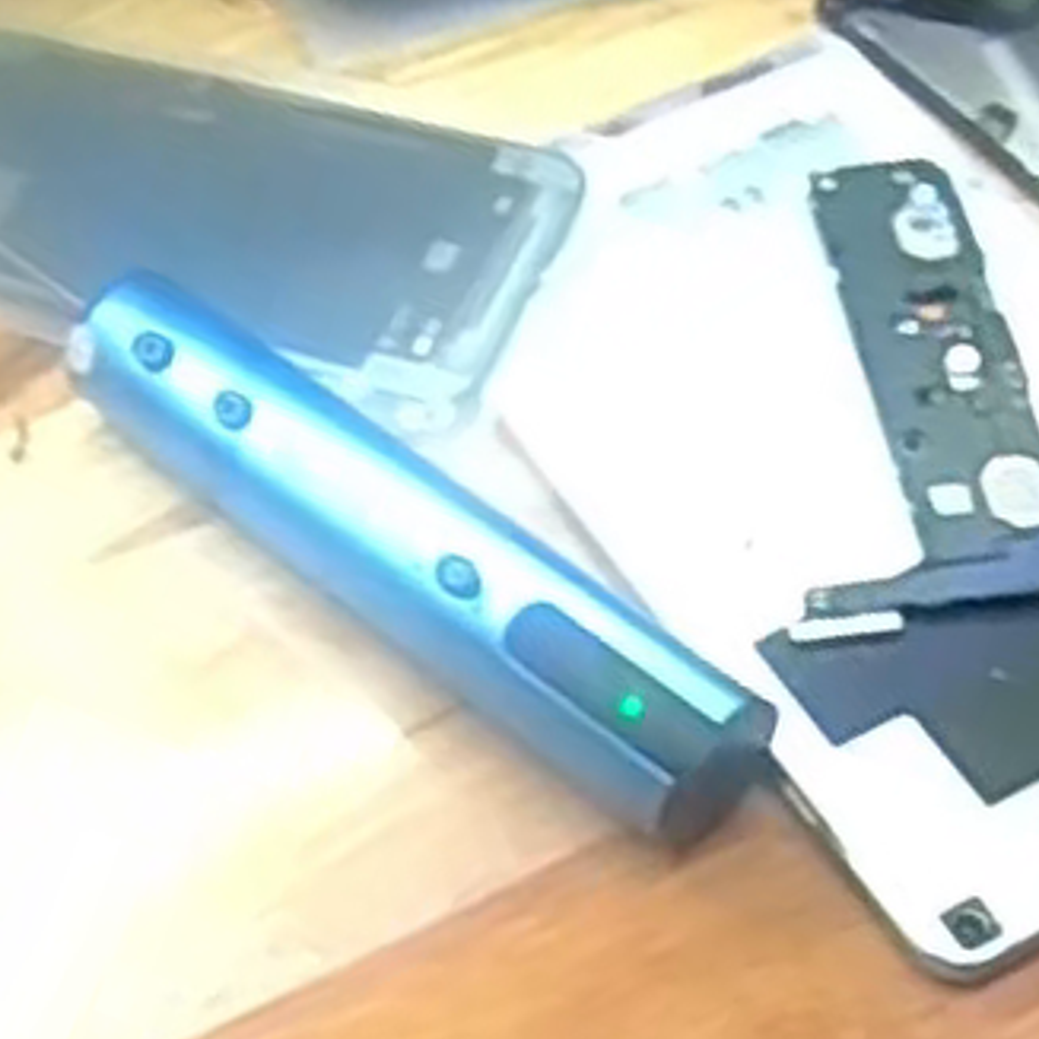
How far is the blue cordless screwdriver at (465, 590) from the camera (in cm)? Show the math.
Edge pixels: (86, 310), (742, 796)
Physical size parallel to the image plane ~ 14.5 cm
Size in pixels = sqrt((742 - 86)**2 + (796 - 310)**2) = 816 px
Focal length ~ 2060 px
Depth = focal length * physical size / size in pixels = 2060 * 14.5 / 816 = 36.6 cm
